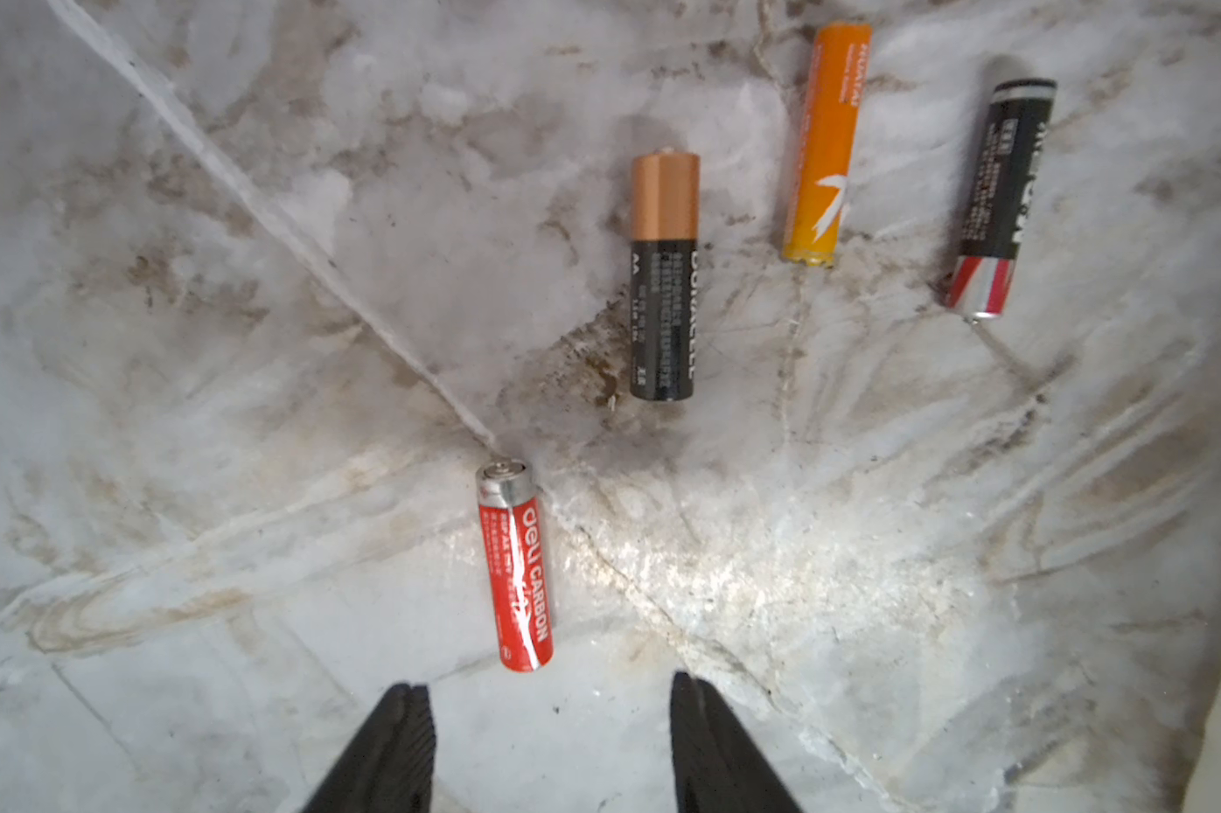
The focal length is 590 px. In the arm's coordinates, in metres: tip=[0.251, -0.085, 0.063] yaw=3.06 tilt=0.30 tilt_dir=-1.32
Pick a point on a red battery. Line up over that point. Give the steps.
Red battery: at (508, 503)
Where the gripper would land: (577, 547)
Error right in the picture ≈ -0.015 m
Error up in the picture ≈ 0.014 m
Picture right, in the arm's axes = (cos(yaw), sin(yaw)) = (cos(3.06), sin(3.06)) = (-0.997, 0.082)
Picture up, in the arm's axes = (-sin(yaw), cos(yaw)) = (-0.082, -0.997)
Move = error right × picture right + error up × picture up = -0.015 × (-0.997, 0.082) + 0.014 × (-0.082, -0.997) = (0.014, -0.015) m
New position = tip + move = (0.251, -0.085) + (0.014, -0.015) = (0.265, -0.100) m
Distance to move = √(0.014² + (-0.015)²) = 0.021 m
Lined up already (within 0.02 m)? 0.021 ≥ 0.02, so no
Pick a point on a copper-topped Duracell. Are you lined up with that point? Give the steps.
Copper-topped Duracell: at (666, 172)
Where the gripper would land: (577, 547)
Error right in the picture ≈ 0.018 m
Error up in the picture ≈ 0.083 m
Picture right, in the arm's axes = (cos(yaw), sin(yaw)) = (cos(3.06), sin(3.06)) = (-0.997, 0.082)
Picture up, in the arm's axes = (-sin(yaw), cos(yaw)) = (-0.082, -0.997)
Move = error right × picture right + error up × picture up = 0.018 × (-0.997, 0.082) + 0.083 × (-0.082, -0.997) = (-0.025, -0.081) m
New position = tip + move = (0.251, -0.085) + (-0.025, -0.081) = (0.226, -0.166) m
Distance to move = √((-0.025)² + (-0.081)²) = 0.085 m
Lined up (within 0.02 m)? 0.085 ≥ 0.02, so no
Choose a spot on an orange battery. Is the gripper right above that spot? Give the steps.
Orange battery: at (840, 41)
Where the gripper would land: (577, 547)
Error right in the picture ≈ 0.052 m
Error up in the picture ≈ 0.106 m
Picture right, in the arm's axes = (cos(yaw), sin(yaw)) = (cos(3.06), sin(3.06)) = (-0.997, 0.082)
Picture up, in the arm's axes = (-sin(yaw), cos(yaw)) = (-0.082, -0.997)
Move = error right × picture right + error up × picture up = 0.052 × (-0.997, 0.082) + 0.106 × (-0.082, -0.997) = (-0.061, -0.101) m
New position = tip + move = (0.251, -0.085) + (-0.061, -0.101) = (0.190, -0.186) m
Distance to move = √((-0.061)² + (-0.101)²) = 0.118 m
Lined up (within 0.02 m)? 0.118 ≥ 0.02, so no
